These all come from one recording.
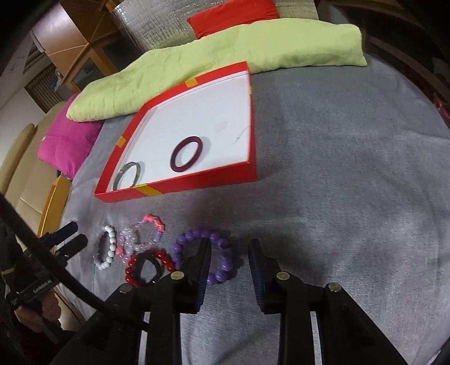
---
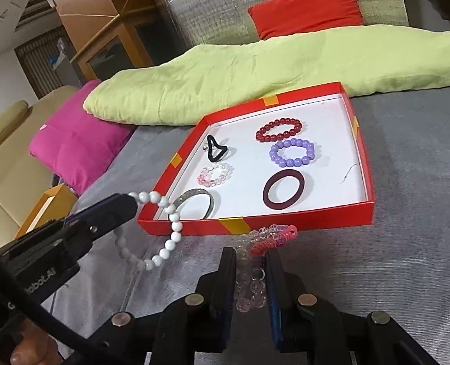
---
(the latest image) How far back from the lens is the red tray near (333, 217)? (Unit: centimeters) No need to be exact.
18 cm

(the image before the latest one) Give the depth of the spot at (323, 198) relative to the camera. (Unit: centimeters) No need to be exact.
13 cm

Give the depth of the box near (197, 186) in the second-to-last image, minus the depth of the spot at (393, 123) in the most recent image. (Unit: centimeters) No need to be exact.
-8 cm

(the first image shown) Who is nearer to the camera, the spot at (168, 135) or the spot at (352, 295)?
the spot at (352, 295)

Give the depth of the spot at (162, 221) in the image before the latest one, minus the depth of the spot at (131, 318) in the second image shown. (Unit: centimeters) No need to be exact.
11 cm

